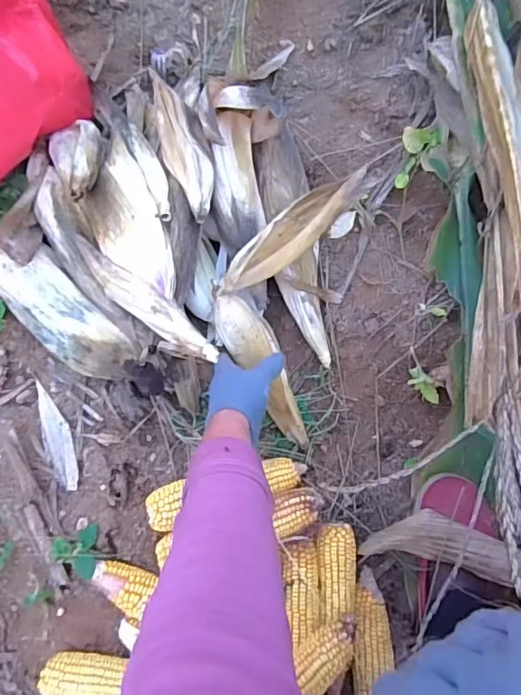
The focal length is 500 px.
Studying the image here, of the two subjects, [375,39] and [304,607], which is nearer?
[304,607]

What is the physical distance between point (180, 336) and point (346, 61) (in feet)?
1.49

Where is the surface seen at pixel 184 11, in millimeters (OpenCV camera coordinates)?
(-111, -490, 737)

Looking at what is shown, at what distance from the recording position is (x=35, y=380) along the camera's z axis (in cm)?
59.8

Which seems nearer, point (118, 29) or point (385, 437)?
point (385, 437)

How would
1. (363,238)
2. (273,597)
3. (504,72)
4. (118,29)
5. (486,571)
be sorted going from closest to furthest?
1. (273,597)
2. (504,72)
3. (486,571)
4. (363,238)
5. (118,29)

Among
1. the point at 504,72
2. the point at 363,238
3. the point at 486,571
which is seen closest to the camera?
the point at 504,72

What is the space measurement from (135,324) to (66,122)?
0.27 metres

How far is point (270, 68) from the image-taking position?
653 millimetres

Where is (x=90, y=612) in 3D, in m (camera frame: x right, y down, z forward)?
(-0.201, 0.313, 0.596)

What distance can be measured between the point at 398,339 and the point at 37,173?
0.48 metres

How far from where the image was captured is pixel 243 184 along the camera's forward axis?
1.895 ft

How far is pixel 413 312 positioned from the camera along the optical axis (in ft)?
2.00

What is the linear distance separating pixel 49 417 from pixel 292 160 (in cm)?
42.4

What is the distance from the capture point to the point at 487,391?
0.47 meters

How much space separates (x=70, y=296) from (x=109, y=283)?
7.6cm

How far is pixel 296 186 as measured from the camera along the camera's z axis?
611 mm

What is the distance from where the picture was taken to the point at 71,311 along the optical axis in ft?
1.78

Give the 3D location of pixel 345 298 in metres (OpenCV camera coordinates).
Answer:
(0.107, -0.062, 0.635)

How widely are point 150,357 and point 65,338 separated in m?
0.09

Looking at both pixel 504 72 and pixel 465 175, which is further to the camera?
pixel 465 175

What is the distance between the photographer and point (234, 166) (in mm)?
582

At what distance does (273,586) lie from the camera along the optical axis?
32.8cm
